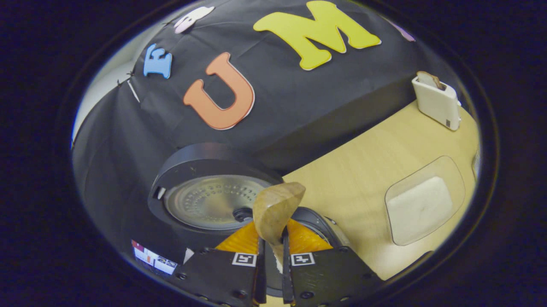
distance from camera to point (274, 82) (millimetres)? 414 mm
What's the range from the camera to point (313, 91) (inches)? 16.2 in
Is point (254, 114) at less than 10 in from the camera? no
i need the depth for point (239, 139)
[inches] 24.8 in
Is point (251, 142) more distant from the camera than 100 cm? no
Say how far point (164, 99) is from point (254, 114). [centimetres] 52.5 cm
